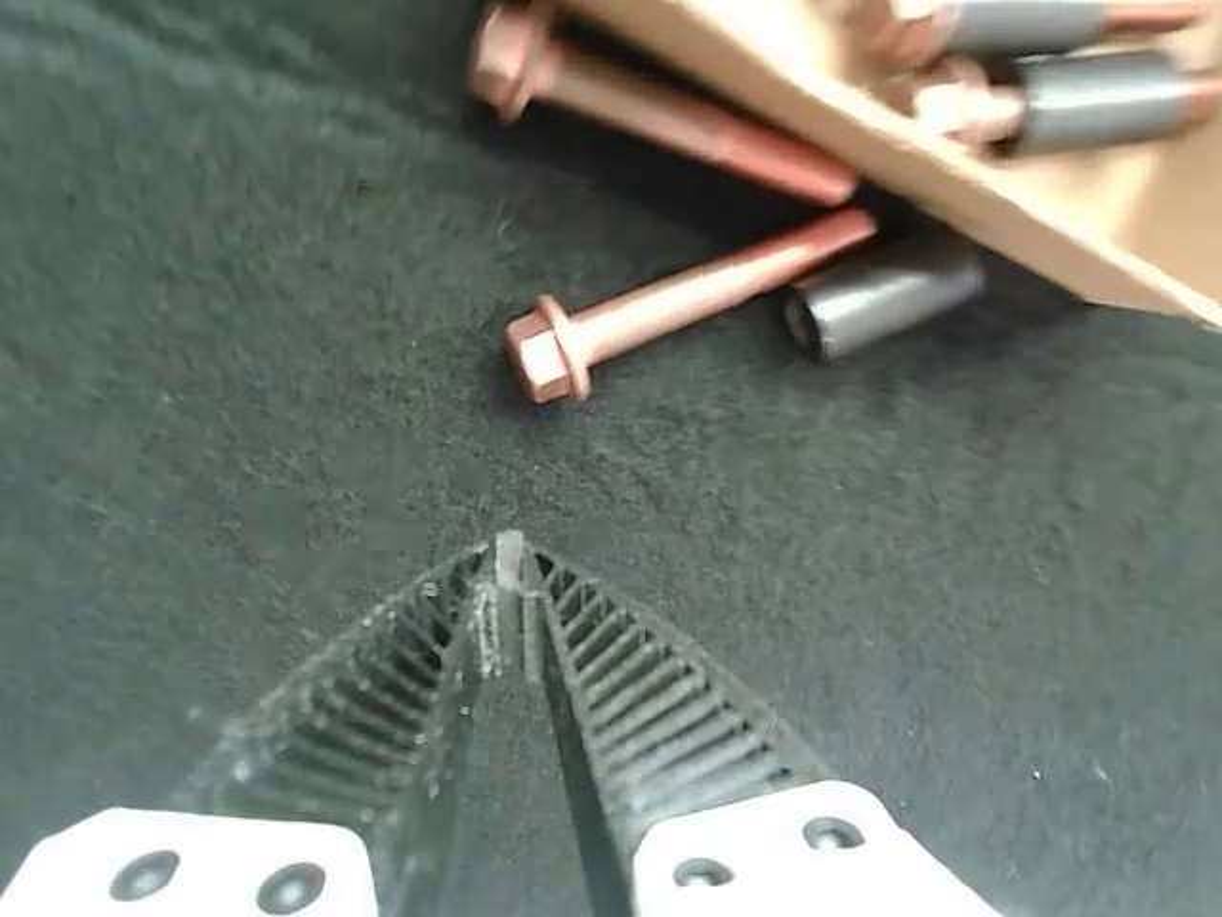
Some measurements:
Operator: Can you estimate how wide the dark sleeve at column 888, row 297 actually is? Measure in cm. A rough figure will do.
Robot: 2
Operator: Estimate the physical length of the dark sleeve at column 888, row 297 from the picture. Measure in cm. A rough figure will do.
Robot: 4
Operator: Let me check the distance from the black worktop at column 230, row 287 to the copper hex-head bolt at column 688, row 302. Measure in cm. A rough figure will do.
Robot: 8
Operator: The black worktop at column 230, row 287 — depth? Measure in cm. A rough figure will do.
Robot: 15
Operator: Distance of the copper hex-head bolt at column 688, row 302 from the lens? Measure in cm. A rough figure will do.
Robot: 16
